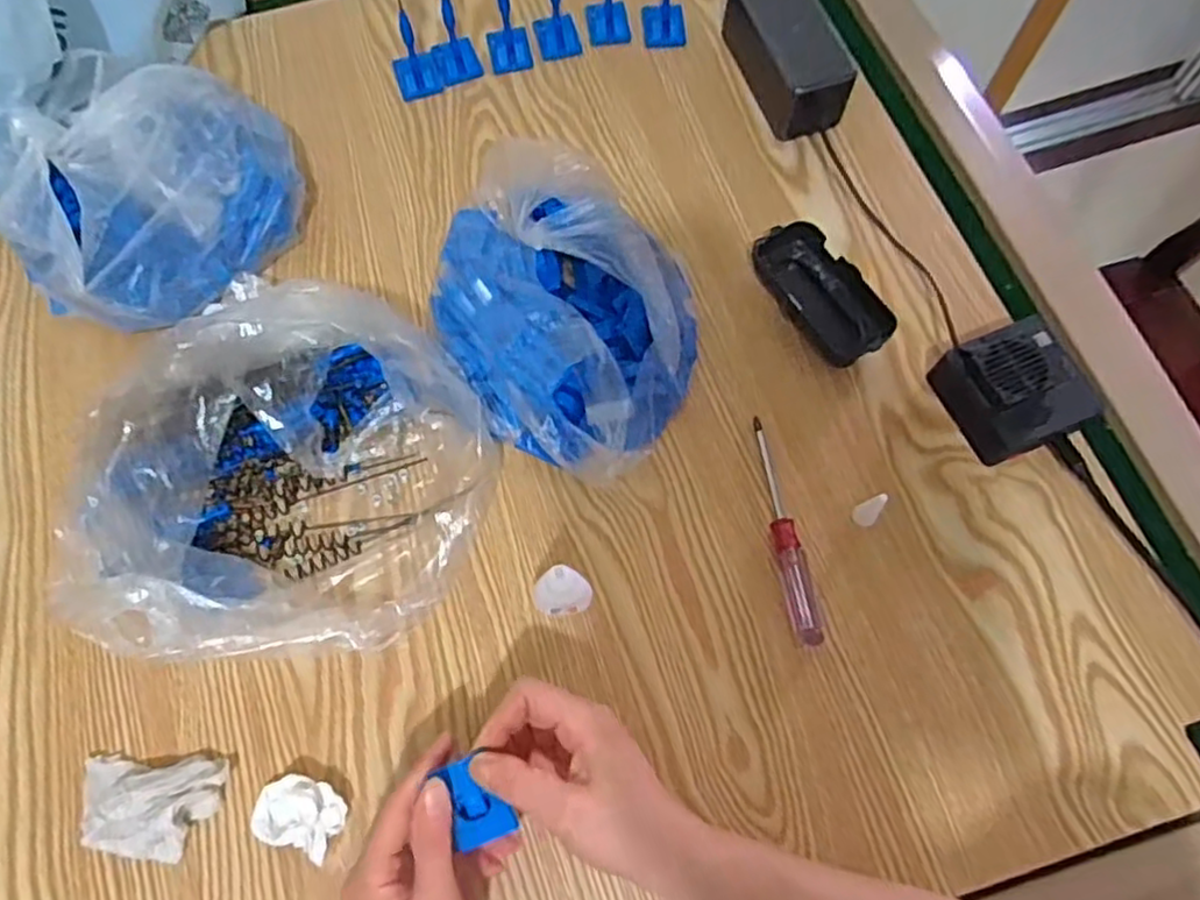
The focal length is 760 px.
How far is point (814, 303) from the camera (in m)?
0.518
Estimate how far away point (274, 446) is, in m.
0.410
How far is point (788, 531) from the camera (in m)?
0.474
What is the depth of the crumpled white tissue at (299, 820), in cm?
42.1
